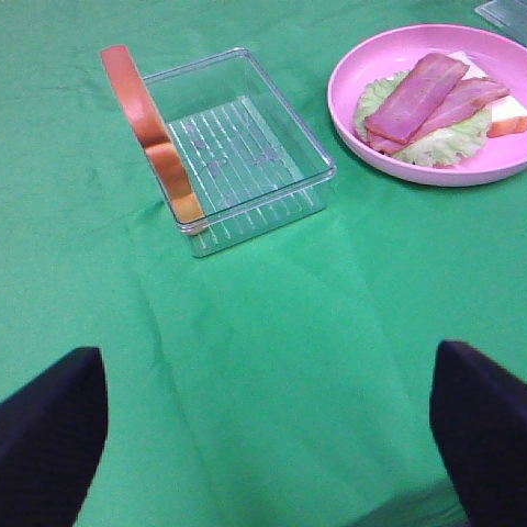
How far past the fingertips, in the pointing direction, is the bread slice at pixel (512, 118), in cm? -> 38.4
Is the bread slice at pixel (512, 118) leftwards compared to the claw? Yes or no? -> no
